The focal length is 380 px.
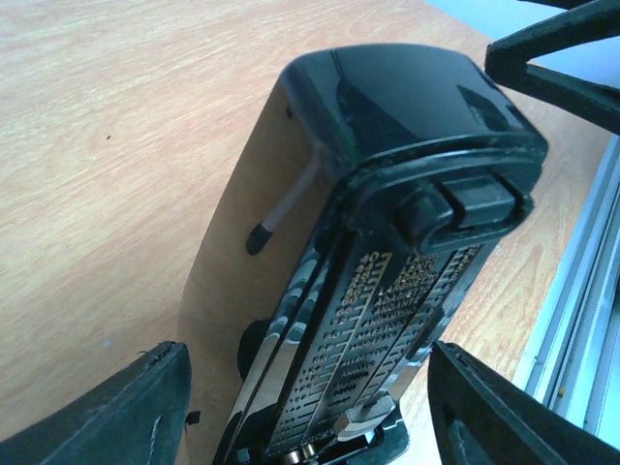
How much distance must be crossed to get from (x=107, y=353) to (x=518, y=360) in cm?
26.5

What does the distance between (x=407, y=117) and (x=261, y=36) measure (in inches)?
17.55

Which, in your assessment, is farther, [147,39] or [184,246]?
[147,39]

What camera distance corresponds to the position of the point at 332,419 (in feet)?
0.392

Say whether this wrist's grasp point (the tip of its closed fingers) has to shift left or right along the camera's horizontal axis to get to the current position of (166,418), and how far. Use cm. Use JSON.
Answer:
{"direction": "left", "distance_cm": 3.1}

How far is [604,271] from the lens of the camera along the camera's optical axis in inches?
13.01

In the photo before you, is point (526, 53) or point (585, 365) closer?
point (526, 53)

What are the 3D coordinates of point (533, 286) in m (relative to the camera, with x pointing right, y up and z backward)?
(0.182, -0.046, -0.303)

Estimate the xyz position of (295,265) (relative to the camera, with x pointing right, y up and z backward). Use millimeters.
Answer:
(-2, -6, -61)

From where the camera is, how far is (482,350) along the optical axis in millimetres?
259

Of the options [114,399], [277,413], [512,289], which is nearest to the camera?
[114,399]

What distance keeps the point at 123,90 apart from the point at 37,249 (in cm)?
17.0

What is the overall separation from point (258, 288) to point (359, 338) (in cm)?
2.5

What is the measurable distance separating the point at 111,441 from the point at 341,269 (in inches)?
1.82

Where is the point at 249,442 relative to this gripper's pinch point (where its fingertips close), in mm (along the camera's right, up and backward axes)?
(-18, -30, -17)

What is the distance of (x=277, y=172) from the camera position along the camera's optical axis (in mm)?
62

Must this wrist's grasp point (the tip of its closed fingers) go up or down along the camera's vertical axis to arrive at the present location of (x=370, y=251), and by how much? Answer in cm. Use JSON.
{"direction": "up", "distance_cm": 3.1}

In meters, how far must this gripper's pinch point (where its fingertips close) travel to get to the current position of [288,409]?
0.015

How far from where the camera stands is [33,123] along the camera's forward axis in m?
0.293

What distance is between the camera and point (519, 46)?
14.9cm

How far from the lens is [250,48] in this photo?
41.8 centimetres

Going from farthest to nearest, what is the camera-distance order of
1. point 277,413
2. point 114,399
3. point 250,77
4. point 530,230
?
point 250,77, point 530,230, point 277,413, point 114,399

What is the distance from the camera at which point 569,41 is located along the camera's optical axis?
0.141m

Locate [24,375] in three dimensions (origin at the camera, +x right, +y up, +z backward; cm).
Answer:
(-14.6, -7.5, -19.4)

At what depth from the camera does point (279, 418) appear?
0.335 feet

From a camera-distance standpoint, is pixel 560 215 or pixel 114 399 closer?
pixel 114 399

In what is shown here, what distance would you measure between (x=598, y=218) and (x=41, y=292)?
1.561 feet
